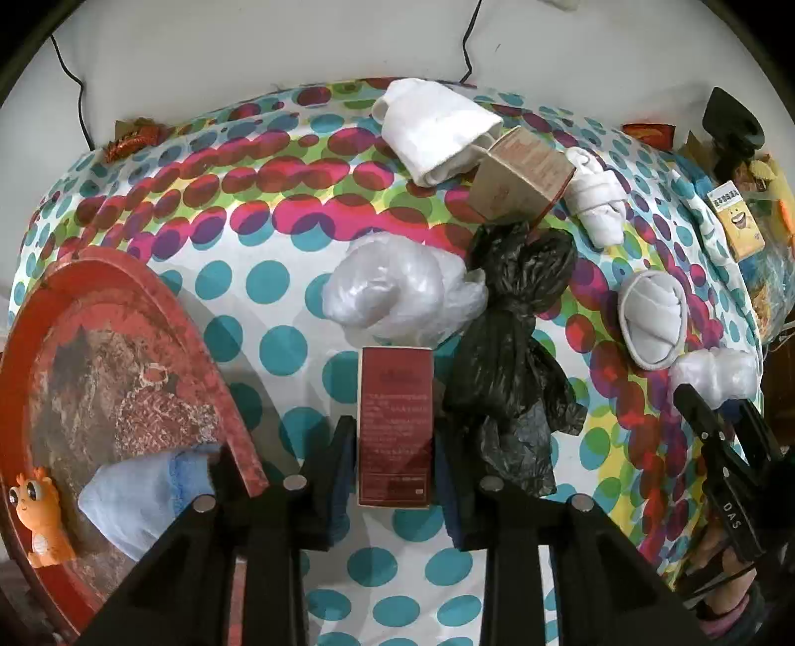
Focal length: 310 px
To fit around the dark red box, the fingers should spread 27 mm.
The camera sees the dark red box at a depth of 112 mm.
